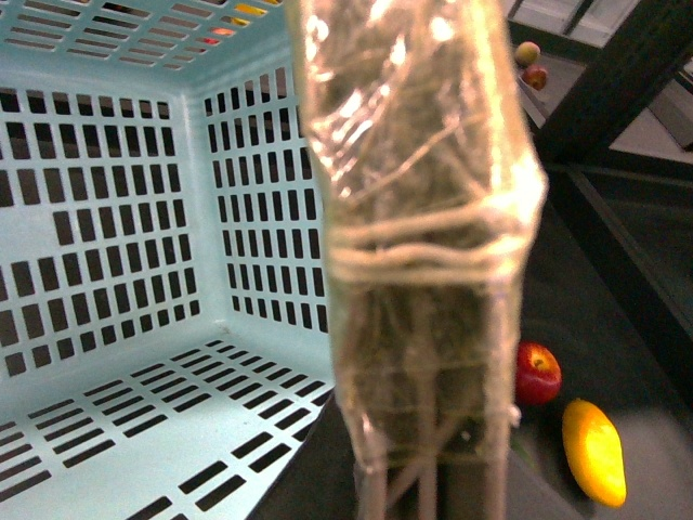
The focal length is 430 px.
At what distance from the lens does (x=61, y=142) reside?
0.274m

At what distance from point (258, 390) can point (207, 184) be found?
6.39 inches

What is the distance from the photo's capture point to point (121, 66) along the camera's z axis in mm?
276

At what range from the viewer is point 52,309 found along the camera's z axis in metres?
0.284

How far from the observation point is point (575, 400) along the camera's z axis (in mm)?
591

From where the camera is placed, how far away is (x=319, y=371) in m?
0.301

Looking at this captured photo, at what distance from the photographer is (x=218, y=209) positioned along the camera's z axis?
1.117 ft

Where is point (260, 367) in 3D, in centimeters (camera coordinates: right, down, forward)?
(-6.2, 7.4, 31.3)

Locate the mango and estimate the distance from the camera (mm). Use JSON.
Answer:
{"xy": [592, 451], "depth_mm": 501}

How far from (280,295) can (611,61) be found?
850mm

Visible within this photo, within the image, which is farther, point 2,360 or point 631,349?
point 631,349

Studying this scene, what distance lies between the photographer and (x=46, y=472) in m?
0.226

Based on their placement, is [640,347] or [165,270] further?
[640,347]

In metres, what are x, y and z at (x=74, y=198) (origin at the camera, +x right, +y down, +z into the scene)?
(-0.178, -0.044, 0.280)

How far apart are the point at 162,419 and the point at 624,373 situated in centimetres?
73.1

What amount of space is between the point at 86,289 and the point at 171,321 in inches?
2.63

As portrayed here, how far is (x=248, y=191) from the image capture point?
31.3 centimetres

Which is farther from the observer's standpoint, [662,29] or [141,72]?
[662,29]
